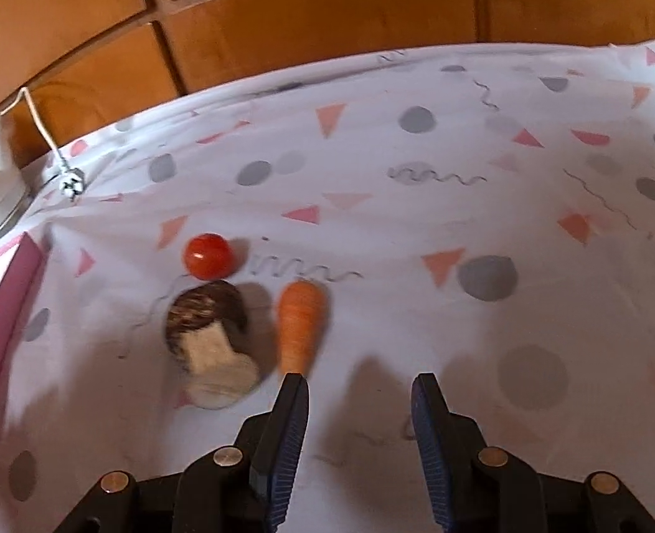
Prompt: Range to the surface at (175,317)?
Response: About 175 mm.

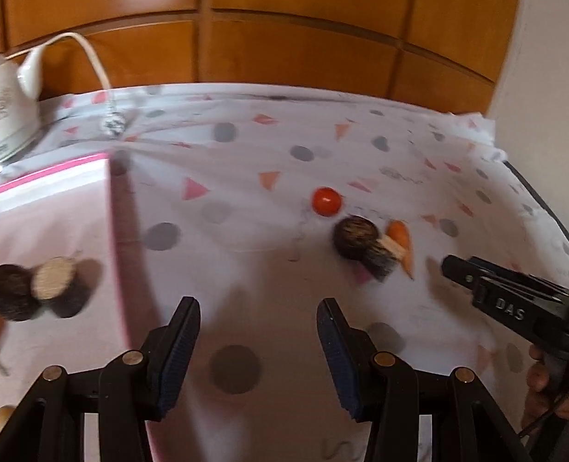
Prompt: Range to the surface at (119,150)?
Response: About 259 mm.

